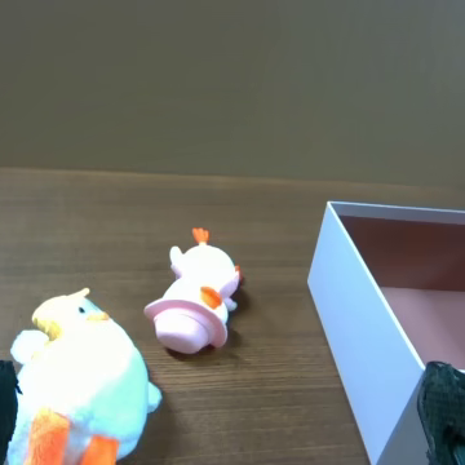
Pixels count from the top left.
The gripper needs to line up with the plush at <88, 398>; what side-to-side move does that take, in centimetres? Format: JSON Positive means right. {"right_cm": -6.6}
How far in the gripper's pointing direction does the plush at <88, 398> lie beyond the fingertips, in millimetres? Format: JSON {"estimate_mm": 81}
